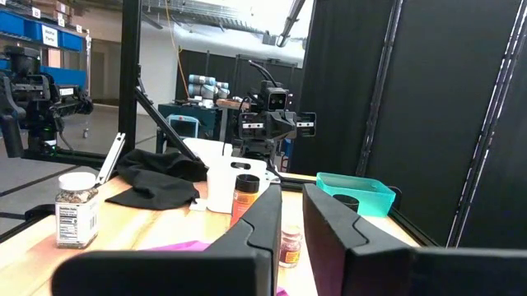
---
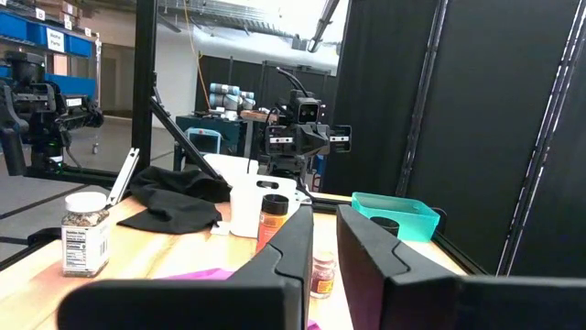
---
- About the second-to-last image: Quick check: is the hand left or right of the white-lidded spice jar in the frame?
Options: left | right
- right
